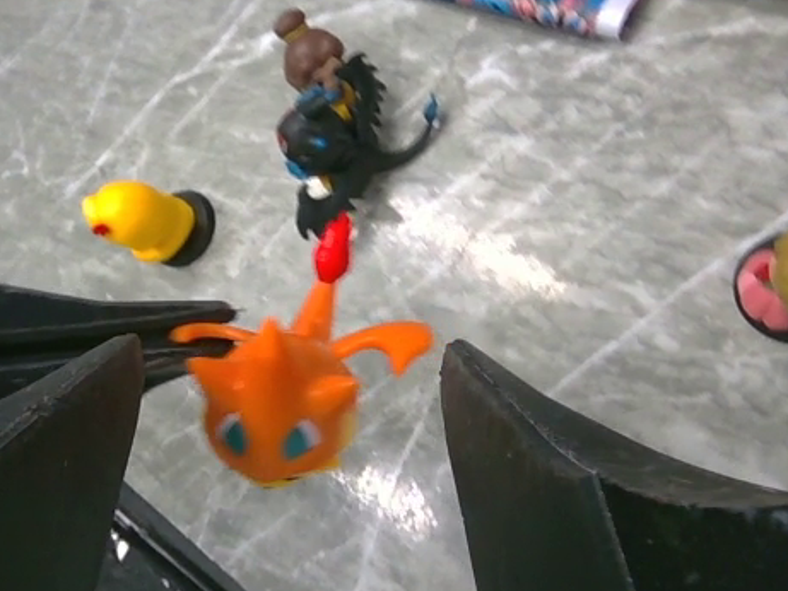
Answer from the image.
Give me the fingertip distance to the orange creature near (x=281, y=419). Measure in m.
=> 0.017 meters from the fingertips.
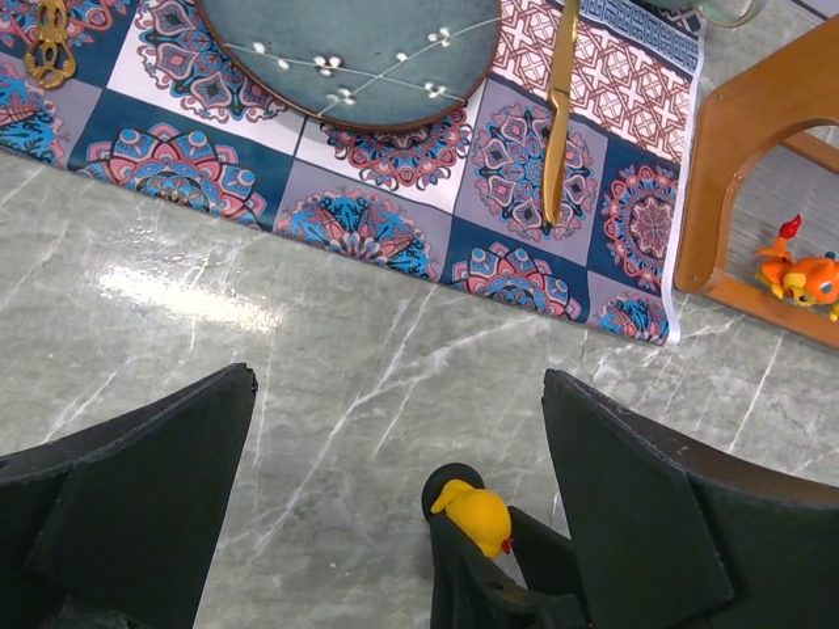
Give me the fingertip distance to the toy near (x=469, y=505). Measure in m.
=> 0.181 meters from the fingertips.
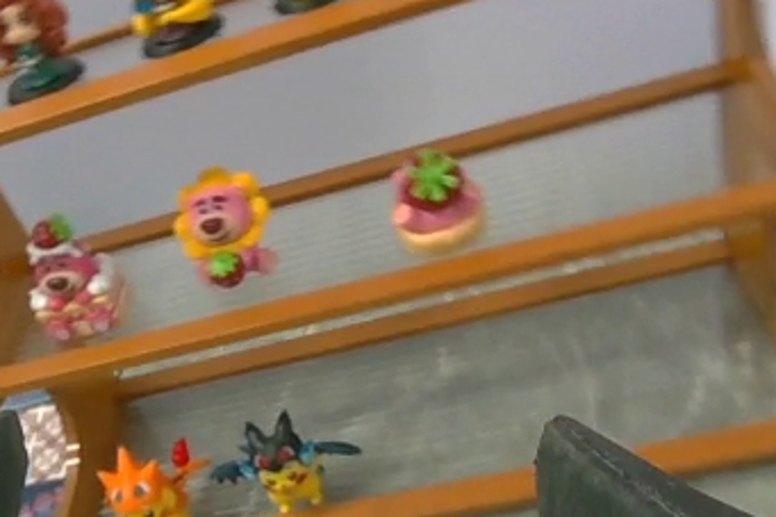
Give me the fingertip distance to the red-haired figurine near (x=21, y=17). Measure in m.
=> 0.388 meters from the fingertips.
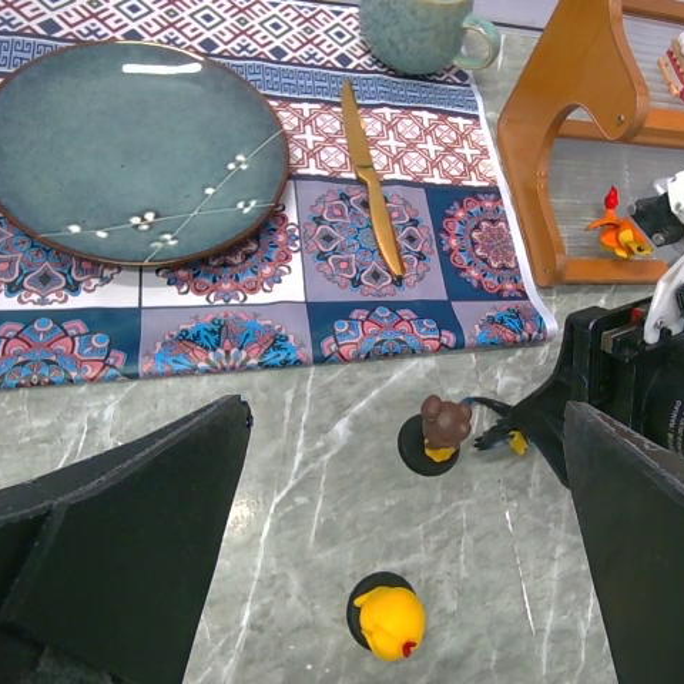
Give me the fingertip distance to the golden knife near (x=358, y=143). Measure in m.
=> 0.408 meters from the fingertips.
